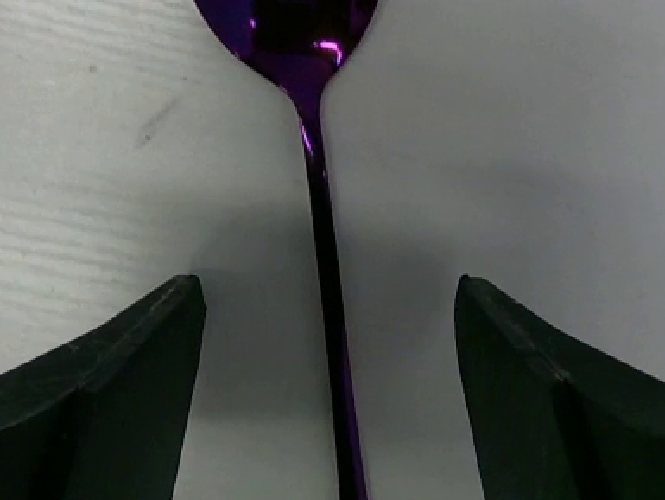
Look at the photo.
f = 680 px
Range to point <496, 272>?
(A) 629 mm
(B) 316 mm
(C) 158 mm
(C) 158 mm
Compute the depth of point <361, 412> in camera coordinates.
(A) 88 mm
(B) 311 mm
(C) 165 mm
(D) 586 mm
(C) 165 mm
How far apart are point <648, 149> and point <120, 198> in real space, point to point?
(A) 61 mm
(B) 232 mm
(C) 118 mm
(C) 118 mm
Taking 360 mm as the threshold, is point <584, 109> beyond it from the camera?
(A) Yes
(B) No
(B) No
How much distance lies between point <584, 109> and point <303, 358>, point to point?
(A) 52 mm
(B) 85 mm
(B) 85 mm
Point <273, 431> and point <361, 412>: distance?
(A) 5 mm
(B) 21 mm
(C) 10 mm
(B) 21 mm
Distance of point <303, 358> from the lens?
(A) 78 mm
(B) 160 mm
(B) 160 mm
